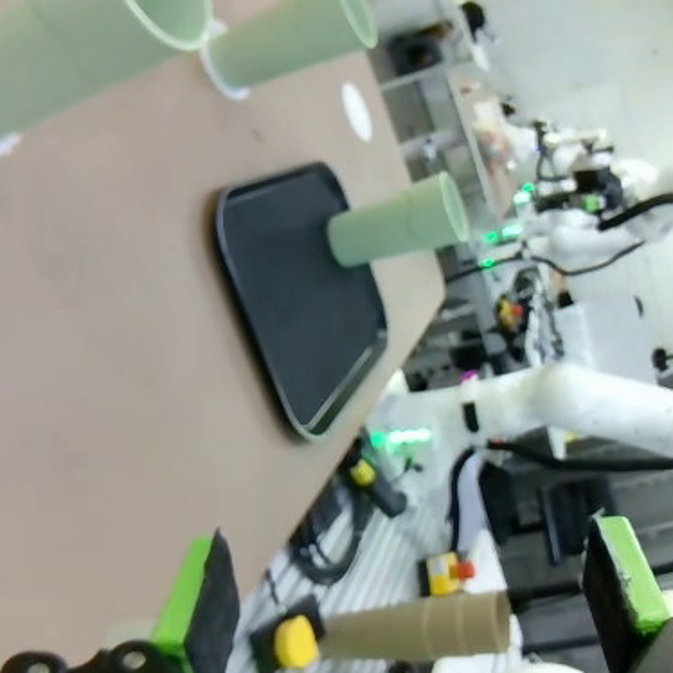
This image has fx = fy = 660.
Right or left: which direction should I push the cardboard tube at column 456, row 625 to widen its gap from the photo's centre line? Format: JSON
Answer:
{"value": "right"}
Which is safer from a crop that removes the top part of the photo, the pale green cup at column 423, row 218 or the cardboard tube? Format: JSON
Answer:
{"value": "the cardboard tube"}
